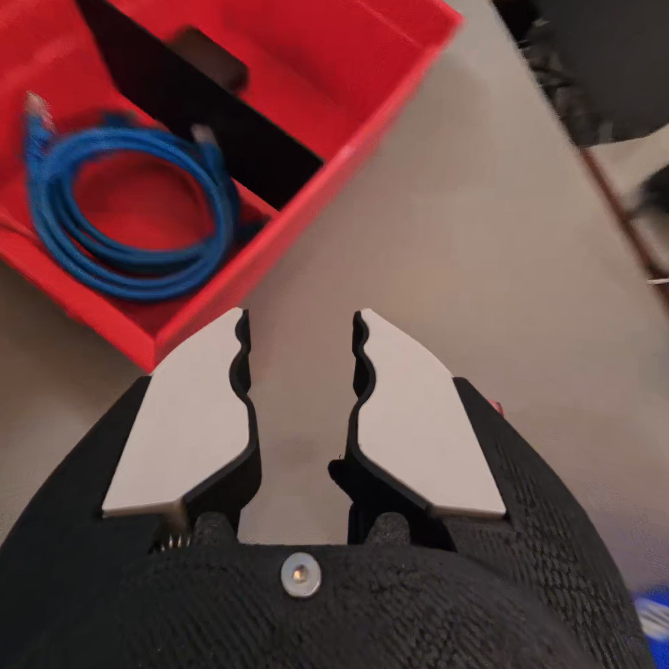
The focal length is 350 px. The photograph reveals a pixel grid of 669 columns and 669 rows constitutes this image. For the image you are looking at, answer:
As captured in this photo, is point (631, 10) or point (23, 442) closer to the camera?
point (23, 442)

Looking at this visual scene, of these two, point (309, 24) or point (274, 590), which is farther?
point (309, 24)

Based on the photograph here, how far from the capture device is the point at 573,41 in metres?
0.443

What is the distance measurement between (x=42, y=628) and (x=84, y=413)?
20.6cm

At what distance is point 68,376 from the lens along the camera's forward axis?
0.699ft

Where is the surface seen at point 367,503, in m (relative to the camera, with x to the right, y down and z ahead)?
(0.007, 0.037, 0.076)

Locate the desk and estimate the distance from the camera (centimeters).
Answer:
(472, 279), 30.6 centimeters

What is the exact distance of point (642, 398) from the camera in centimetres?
31.1

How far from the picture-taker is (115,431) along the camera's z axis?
73 millimetres

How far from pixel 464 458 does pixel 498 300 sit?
26.3 centimetres

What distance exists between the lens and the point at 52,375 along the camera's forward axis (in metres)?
0.211

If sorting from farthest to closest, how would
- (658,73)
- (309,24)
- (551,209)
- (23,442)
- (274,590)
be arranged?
1. (658,73)
2. (551,209)
3. (309,24)
4. (23,442)
5. (274,590)

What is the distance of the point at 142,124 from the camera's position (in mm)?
265

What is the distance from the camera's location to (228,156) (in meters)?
0.241

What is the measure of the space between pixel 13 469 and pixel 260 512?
15.3 centimetres

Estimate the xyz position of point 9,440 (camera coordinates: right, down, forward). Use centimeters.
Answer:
(-20.2, 6.6, 19.6)

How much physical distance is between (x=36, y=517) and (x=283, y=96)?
350 millimetres

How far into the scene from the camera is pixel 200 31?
0.278 m
